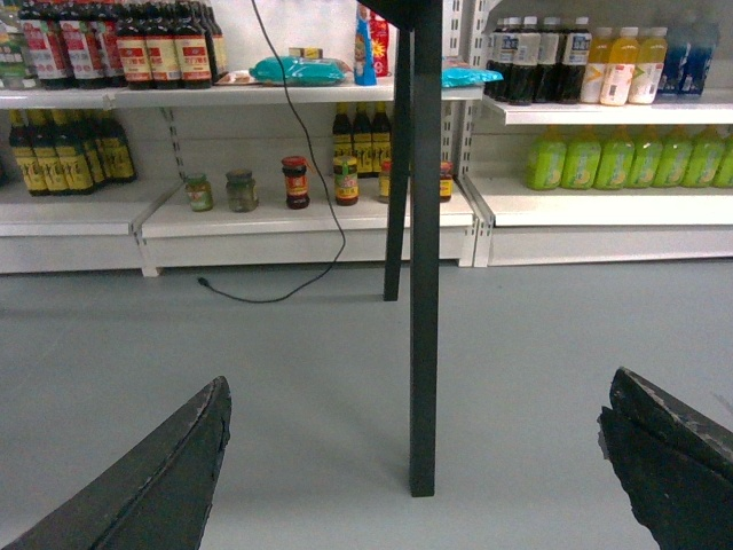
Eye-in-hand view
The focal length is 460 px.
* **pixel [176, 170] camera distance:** 5 ft
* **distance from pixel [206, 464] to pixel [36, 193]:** 6 ft
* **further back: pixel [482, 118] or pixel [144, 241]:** pixel [482, 118]
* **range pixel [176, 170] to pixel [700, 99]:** 6 ft
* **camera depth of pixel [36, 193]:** 5 ft
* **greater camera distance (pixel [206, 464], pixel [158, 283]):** pixel [158, 283]
